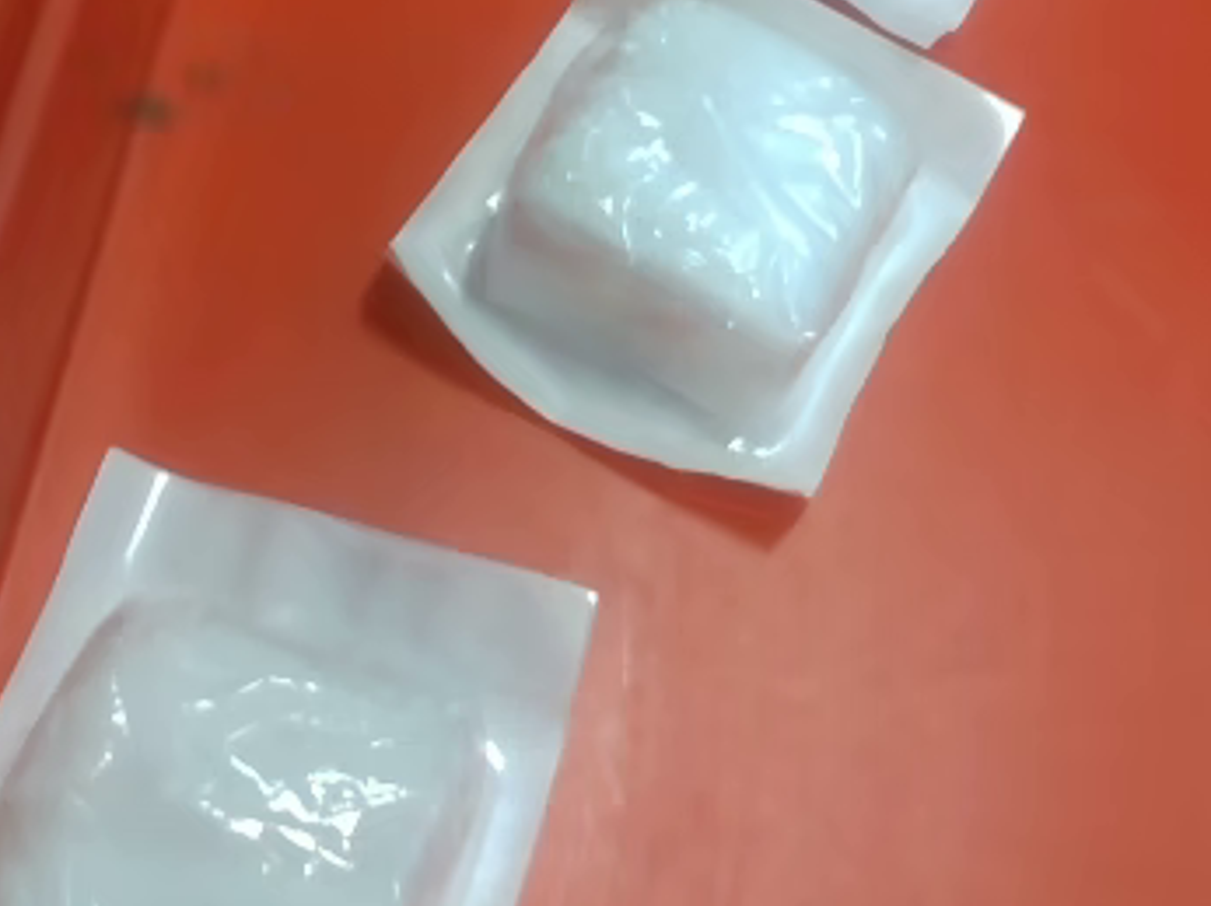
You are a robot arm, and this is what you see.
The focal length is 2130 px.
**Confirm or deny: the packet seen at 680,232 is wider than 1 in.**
yes

